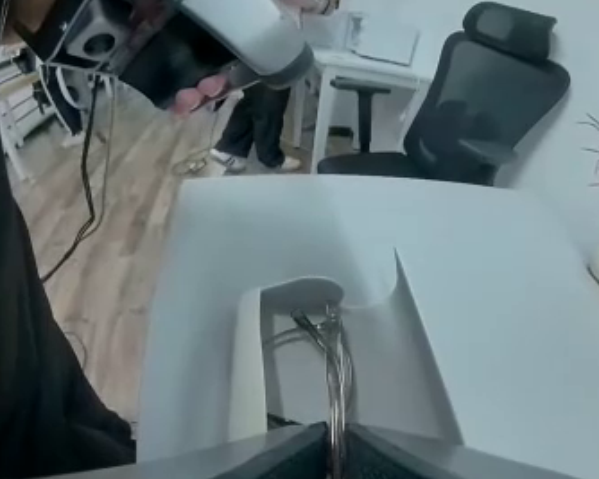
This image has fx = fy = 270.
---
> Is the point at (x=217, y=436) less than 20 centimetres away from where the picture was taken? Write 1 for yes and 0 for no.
1
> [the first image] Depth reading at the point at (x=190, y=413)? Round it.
The camera is separated from the point at (x=190, y=413) by 12 centimetres.
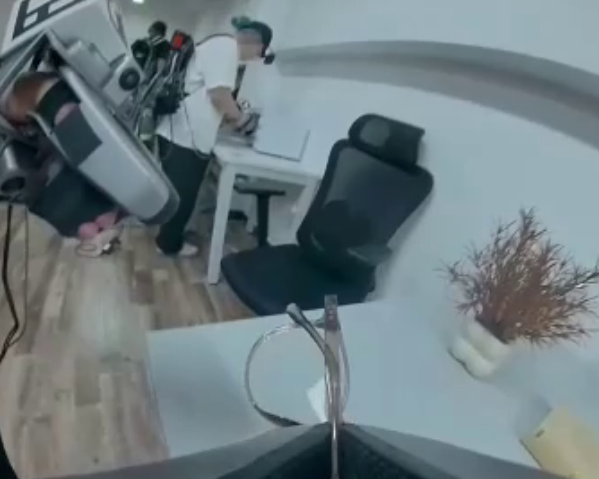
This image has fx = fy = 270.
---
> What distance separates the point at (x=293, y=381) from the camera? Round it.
The depth of the point at (x=293, y=381) is 29 centimetres.
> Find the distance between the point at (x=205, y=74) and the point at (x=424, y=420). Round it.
Measured point to point, the point at (x=205, y=74) and the point at (x=424, y=420) are 163 centimetres apart.
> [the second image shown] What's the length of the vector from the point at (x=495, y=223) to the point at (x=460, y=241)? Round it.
Measured in 3D, the distance from the point at (x=495, y=223) to the point at (x=460, y=241) is 15 centimetres.
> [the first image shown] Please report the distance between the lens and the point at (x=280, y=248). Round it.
The camera depth at the point at (x=280, y=248) is 21 centimetres.
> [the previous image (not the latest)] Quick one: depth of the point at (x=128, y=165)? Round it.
The distance from the camera to the point at (x=128, y=165) comes out to 187 centimetres.
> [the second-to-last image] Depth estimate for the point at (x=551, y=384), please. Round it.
In camera coordinates, the point at (x=551, y=384) has a depth of 12 centimetres.
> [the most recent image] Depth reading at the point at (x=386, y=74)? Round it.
The point at (x=386, y=74) is at a depth of 129 centimetres.
